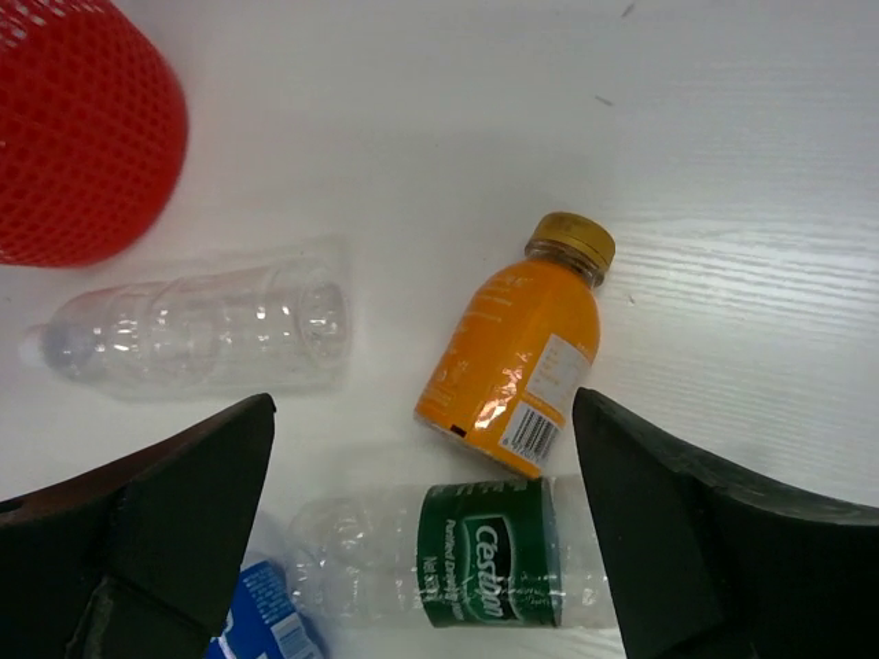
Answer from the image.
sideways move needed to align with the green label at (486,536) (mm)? From here, 24 mm right.
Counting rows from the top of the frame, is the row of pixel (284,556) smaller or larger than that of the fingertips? The row number is larger for pixel (284,556).
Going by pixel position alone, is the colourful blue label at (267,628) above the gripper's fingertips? No.
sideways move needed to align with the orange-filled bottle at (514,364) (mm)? From here, 35 mm right.
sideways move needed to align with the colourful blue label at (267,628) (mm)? From here, 82 mm left.
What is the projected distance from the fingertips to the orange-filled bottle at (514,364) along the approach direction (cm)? The orange-filled bottle at (514,364) is 5.1 cm ahead.
